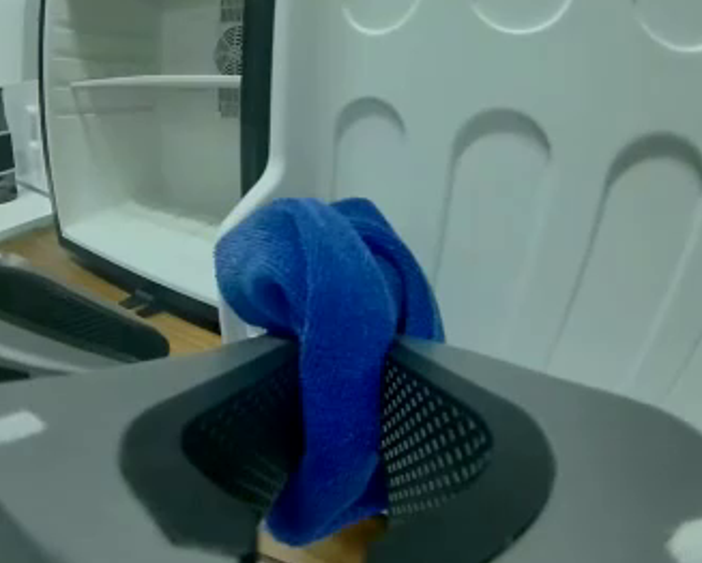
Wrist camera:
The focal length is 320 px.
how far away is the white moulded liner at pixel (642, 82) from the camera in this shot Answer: Estimated at 2.9 in.
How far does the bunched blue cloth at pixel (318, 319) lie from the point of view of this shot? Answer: I'd estimate 3.5 in.
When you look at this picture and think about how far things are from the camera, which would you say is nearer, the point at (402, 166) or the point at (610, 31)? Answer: The point at (610, 31) is nearer the lens.
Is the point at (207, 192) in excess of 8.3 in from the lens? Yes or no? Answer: yes
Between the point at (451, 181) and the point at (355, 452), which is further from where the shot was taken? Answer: The point at (451, 181), by depth.
